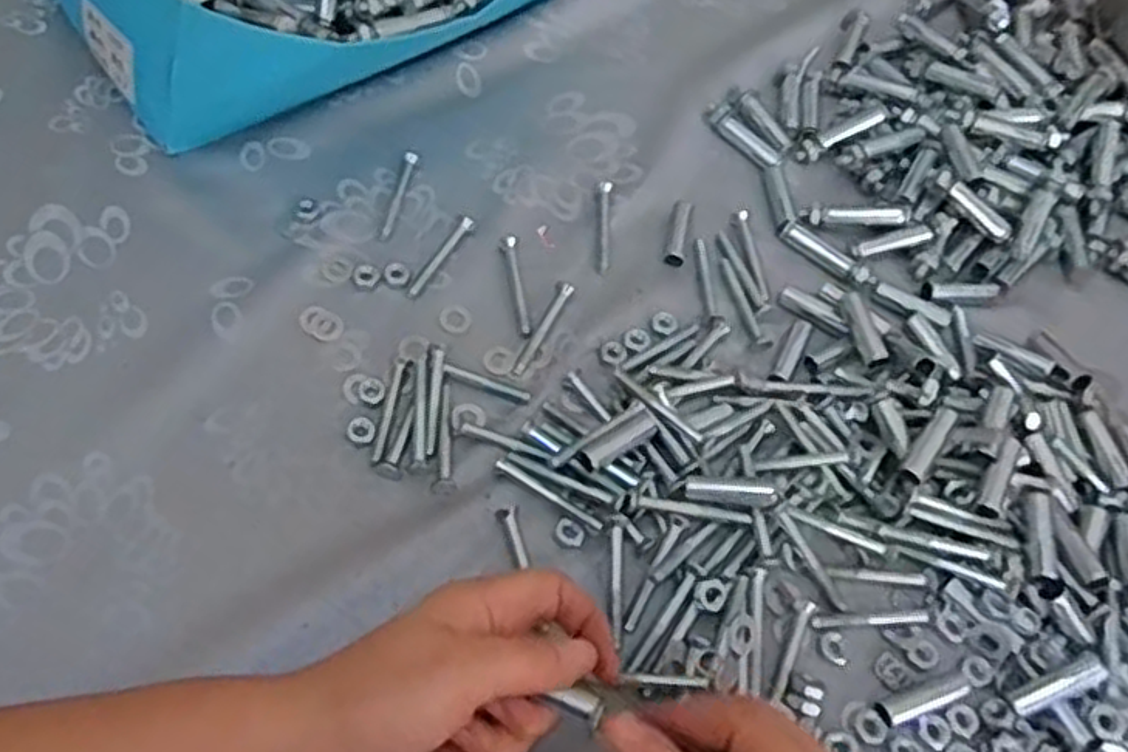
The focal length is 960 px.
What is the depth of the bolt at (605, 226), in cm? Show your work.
Endpoints: (604, 180), (600, 273)
Actual span ~ 5.0 cm
Apparent span = sqrt((604 - 600)**2 + (273 - 180)**2) = 93 px
Distance from the camera = focal length * actual span / apparent span = 960 * 5.0 / 93 = 51.6 cm
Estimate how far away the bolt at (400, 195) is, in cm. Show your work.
Endpoints: (413, 151), (386, 240)
Actual span ~ 5.0 cm
Apparent span = sqrt((413 - 386)**2 + (240 - 151)**2) = 93 px
Distance from the camera = focal length * actual span / apparent span = 960 * 5.0 / 93 = 51.6 cm
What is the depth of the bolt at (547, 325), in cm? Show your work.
Endpoints: (570, 283), (515, 377)
Actual span ~ 5.5 cm
Apparent span = sqrt((570 - 515)**2 + (377 - 283)**2) = 109 px
Distance from the camera = focal length * actual span / apparent span = 960 * 5.5 / 109 = 48.4 cm
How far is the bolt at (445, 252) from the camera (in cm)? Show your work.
Endpoints: (471, 217), (410, 296)
Actual span ~ 5.3 cm
Apparent span = sqrt((471 - 410)**2 + (296 - 217)**2) = 100 px
Distance from the camera = focal length * actual span / apparent span = 960 * 5.3 / 100 = 50.9 cm
